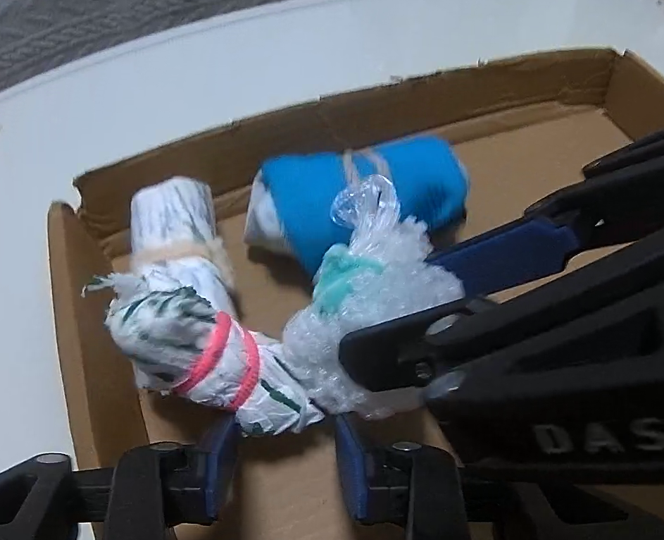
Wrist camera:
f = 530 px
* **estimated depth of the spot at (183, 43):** 32 centimeters
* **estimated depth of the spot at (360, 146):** 23 centimeters
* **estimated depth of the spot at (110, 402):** 16 centimeters
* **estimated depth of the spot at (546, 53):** 24 centimeters
